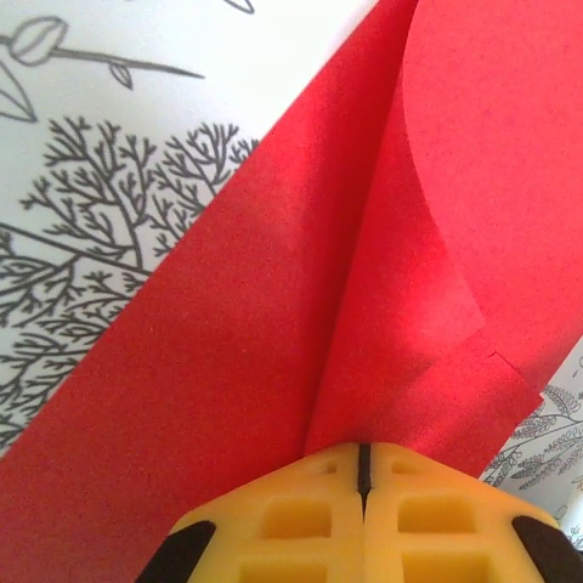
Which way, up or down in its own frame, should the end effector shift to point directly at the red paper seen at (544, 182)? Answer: You'd move up.
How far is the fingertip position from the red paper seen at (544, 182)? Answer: My estimate: 68 millimetres.
